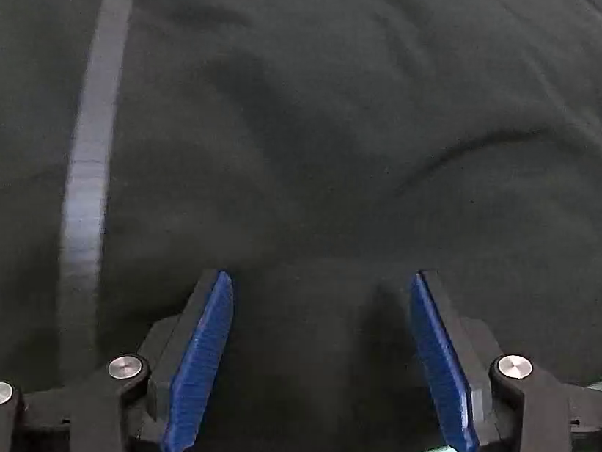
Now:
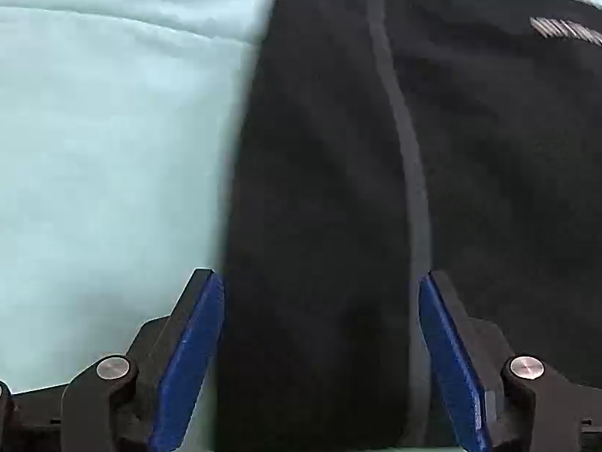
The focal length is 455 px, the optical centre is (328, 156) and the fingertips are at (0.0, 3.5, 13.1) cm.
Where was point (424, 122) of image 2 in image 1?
[139, 44]
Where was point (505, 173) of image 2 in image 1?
[251, 98]
